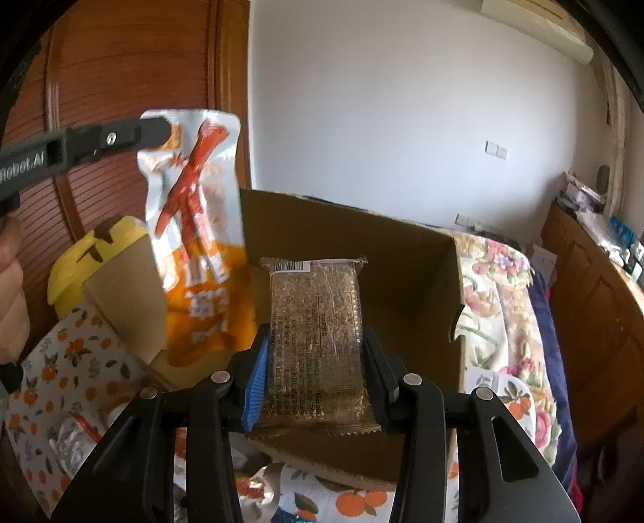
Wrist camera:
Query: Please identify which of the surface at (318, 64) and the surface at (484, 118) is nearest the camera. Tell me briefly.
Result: Pretty sure it's the surface at (484, 118).
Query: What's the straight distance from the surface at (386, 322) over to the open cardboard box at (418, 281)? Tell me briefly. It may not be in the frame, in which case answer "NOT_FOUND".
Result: I get 6.7 centimeters.
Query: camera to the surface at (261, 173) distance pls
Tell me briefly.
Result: Its depth is about 208.1 centimeters.
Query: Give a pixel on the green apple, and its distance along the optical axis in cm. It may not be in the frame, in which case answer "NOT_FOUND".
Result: NOT_FOUND
